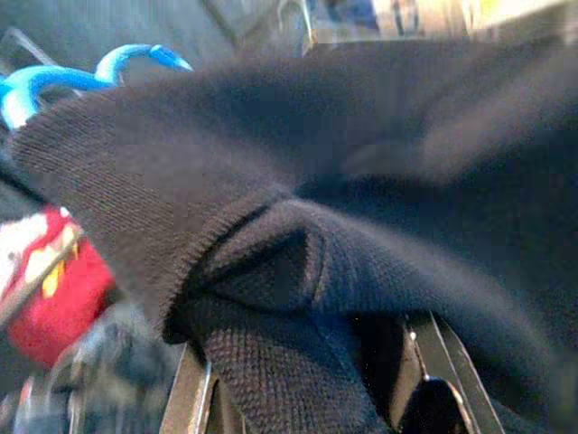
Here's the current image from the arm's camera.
Query: How much distance separates the camera from the surface at <417, 377> (centimeters)?
Result: 6.3
Query: What's the depth to the surface at <225, 260> (centimeters)?
Result: 5.8
Query: please estimate depth for the surface at <179, 226>
Use centimeters.
Result: 6.0
Query: what is distance of the surface at <228, 81> to the camera
Use centimeters.
Result: 8.5
Query: distance the surface at <392, 327> and the surface at <392, 370>
Use centimeters.
Result: 0.8
Query: Quick one: depth of the surface at <392, 327> (centimeters)?
Result: 7.0
